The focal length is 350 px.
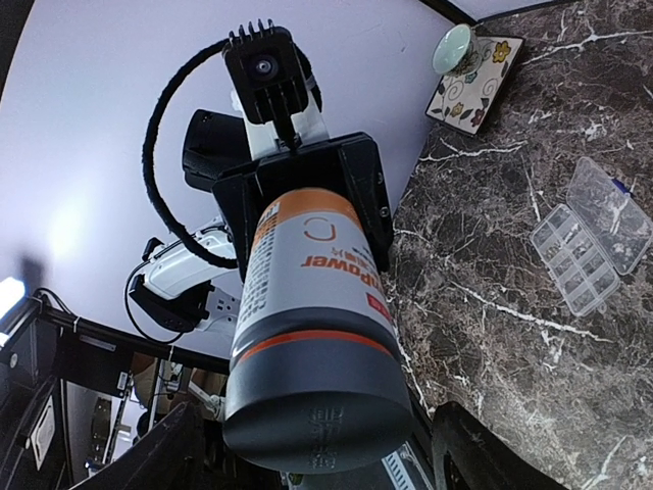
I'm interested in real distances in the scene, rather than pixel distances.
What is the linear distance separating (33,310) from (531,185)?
1.002 m

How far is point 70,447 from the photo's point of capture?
165.03 inches

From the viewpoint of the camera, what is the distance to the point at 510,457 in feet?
0.195

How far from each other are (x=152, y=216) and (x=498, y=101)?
27.89 inches

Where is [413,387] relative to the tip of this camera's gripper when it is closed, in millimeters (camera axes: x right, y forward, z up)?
(155, 424, -175)

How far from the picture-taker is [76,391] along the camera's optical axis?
13.662 feet

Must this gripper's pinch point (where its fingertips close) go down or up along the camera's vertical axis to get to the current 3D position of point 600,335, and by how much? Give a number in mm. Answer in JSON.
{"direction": "down", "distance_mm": 40}

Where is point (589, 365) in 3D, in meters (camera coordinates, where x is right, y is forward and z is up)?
(0.282, 0.271, -0.124)

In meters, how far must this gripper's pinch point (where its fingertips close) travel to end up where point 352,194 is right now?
0.107

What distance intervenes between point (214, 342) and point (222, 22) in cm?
72.1

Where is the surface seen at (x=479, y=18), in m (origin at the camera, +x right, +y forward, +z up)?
(0.372, 0.626, 0.520)

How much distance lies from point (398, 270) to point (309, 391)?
24.51 inches

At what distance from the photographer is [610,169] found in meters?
0.300

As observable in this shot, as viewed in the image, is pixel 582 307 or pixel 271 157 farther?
pixel 582 307

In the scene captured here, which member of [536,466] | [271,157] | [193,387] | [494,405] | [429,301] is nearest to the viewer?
[271,157]

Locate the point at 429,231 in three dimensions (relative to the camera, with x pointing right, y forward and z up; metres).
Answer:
(0.205, 0.617, 0.027)

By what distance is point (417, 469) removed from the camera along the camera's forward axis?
431 millimetres

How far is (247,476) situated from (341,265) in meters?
3.924

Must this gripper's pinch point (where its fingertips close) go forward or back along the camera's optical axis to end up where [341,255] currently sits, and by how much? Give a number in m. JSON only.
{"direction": "forward", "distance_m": 0.018}

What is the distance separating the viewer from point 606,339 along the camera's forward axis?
0.262 m

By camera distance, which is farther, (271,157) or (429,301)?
(429,301)

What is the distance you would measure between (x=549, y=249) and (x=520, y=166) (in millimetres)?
154

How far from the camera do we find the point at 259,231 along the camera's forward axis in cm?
14.2

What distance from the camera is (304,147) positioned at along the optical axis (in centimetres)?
20.5

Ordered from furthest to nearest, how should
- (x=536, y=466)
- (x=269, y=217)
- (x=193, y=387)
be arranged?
(x=193, y=387)
(x=536, y=466)
(x=269, y=217)

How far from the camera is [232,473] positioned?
10.071ft

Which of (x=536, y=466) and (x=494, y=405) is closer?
(x=536, y=466)
